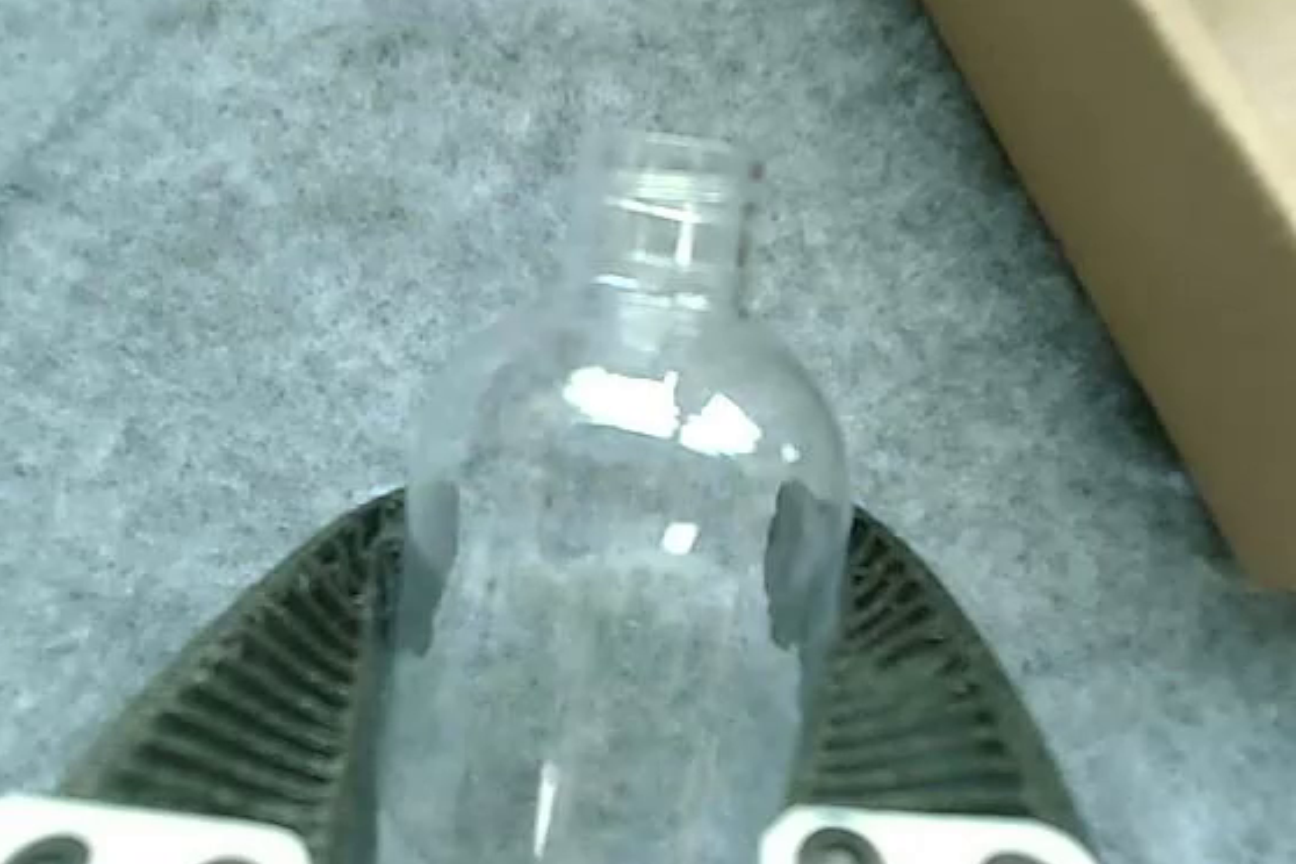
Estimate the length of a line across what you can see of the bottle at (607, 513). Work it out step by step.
Real size ≈ 4.6 cm
Edges: (409, 485), (843, 547)
Size in the image = √((843 − 409)² + (547 − 485)²) = 438 px
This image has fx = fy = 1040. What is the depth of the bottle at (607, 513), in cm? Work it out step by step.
Distance = focal length × real size / size in the image = 1040 × 4.6 / 438 = 10.9 cm
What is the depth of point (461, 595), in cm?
10.7
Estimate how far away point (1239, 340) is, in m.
0.122
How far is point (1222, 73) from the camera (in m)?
0.113
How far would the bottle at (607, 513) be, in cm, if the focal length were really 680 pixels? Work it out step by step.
Distance = focal length × real size / size in the image = 680 × 4.6 / 438 = 7.1 cm
